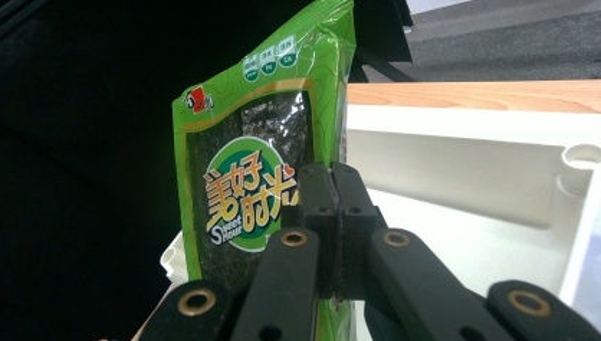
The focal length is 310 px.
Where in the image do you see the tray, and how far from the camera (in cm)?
<456, 193>, 25.2 cm
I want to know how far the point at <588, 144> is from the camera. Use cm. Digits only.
16.4
